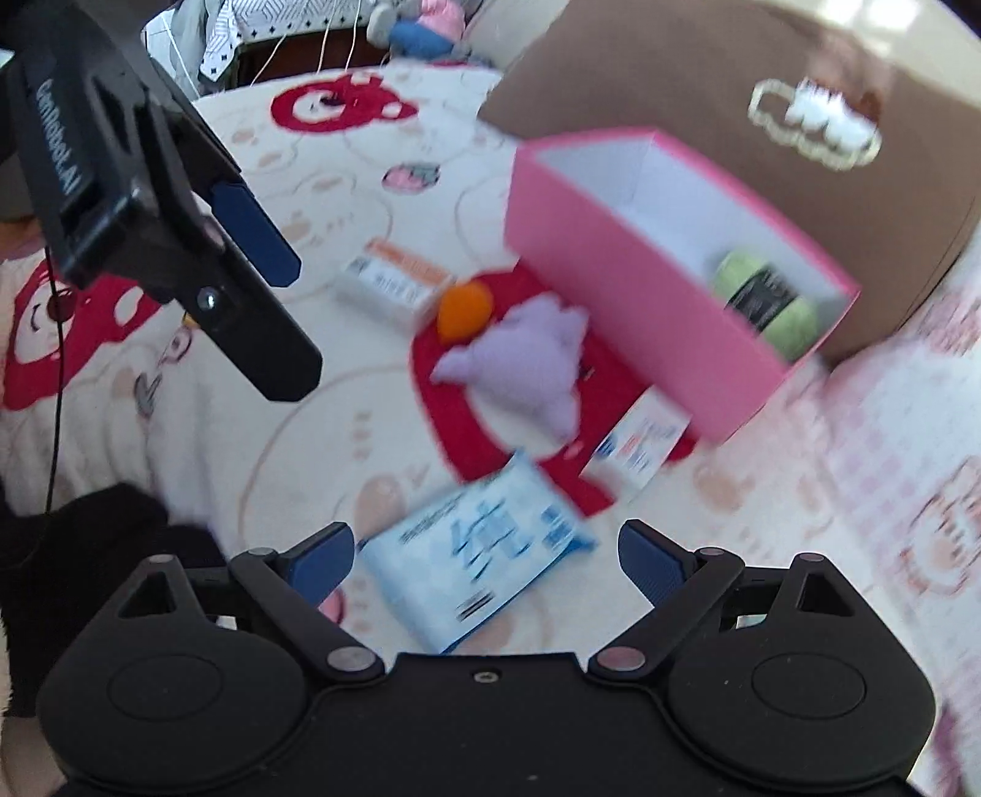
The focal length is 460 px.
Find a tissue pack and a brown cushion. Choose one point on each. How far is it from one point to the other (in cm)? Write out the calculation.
Tissue pack: pixel (473, 552), depth ≈ 25.2 cm
Brown cushion: pixel (797, 123), depth ≈ 30.1 cm
Offset across the image ≈ 49.5 cm
Depth offset = 30.1 − 25.2 = 4.9 cm
Straight-line distance = √(offset across the image² + depth offset²) = √(49.5² + 4.9²) = 49.7 cm
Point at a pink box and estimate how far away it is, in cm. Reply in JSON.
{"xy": [644, 276], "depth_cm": 30.1}
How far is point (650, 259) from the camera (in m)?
0.288
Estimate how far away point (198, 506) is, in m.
0.244
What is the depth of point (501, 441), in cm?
31.5
